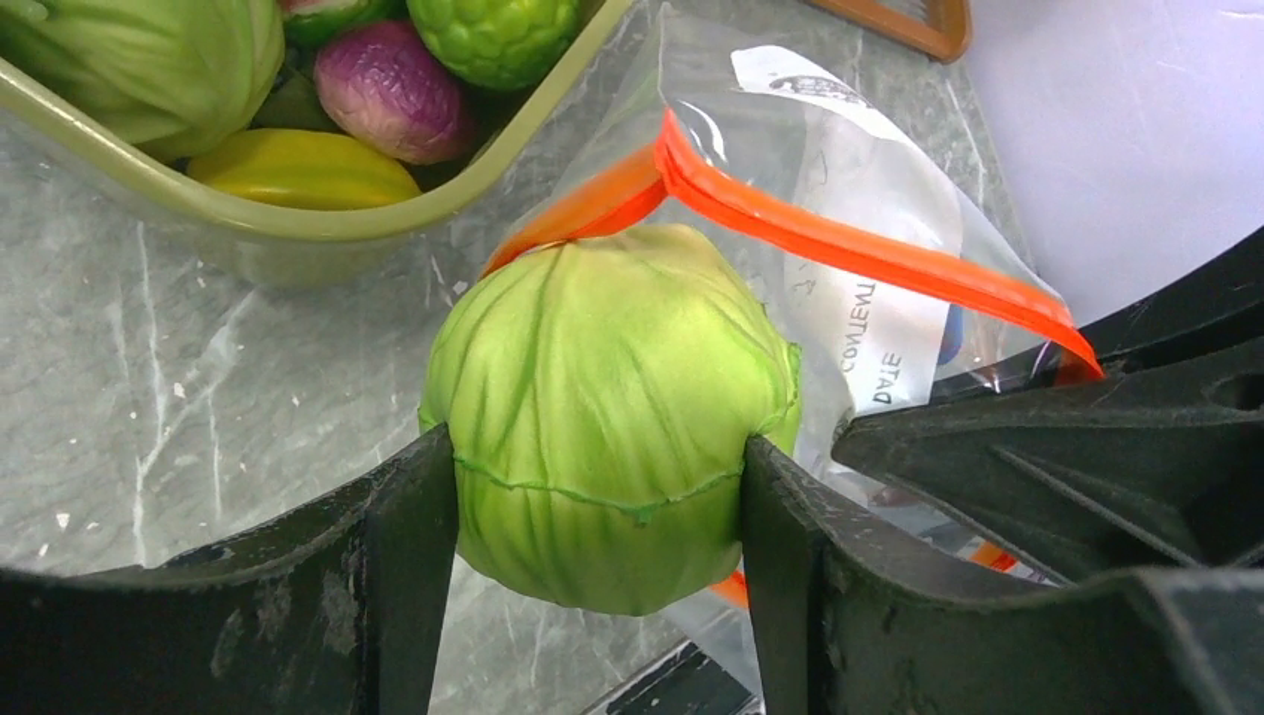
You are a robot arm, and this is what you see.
Prompt: Set the gripper width for the green cabbage at column 611, row 373: how wide is it in centimeters? Leave out the unit.
Response: 7.7

Prompt: How far is the green cabbage at column 611, row 373 located from the bag at column 844, row 253 in centimeters? Leave out the unit.
Response: 5.3

